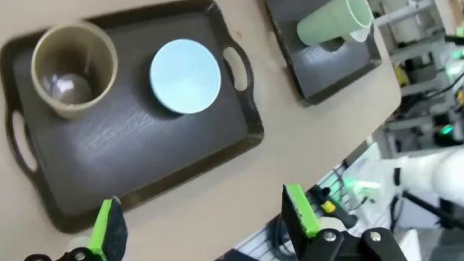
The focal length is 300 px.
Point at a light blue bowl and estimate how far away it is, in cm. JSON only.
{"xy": [186, 80], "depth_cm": 44.2}
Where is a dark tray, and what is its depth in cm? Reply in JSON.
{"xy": [131, 150], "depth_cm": 43.3}
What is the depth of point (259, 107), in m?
0.58
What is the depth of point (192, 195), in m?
0.47
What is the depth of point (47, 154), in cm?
36.5
